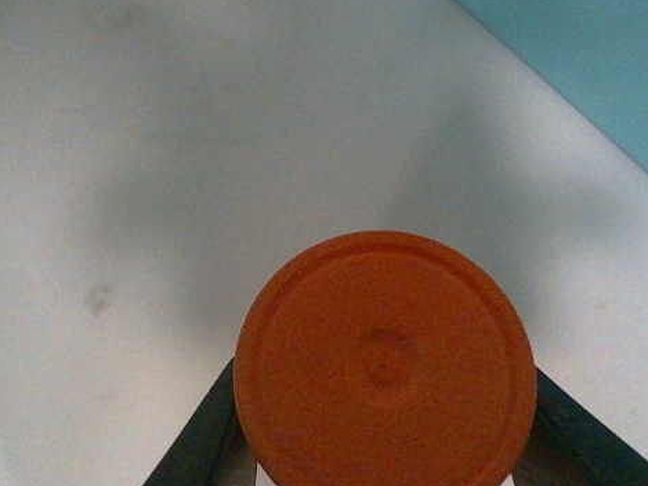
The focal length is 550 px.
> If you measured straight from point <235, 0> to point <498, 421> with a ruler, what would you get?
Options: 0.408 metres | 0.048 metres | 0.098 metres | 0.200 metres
0.200 metres
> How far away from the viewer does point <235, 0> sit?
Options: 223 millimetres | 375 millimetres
223 millimetres
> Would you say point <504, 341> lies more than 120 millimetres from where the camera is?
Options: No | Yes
No
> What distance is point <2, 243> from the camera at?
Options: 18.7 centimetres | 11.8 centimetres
18.7 centimetres
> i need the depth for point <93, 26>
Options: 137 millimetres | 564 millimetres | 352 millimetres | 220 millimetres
220 millimetres
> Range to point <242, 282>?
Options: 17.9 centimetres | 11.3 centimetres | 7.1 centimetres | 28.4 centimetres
17.9 centimetres
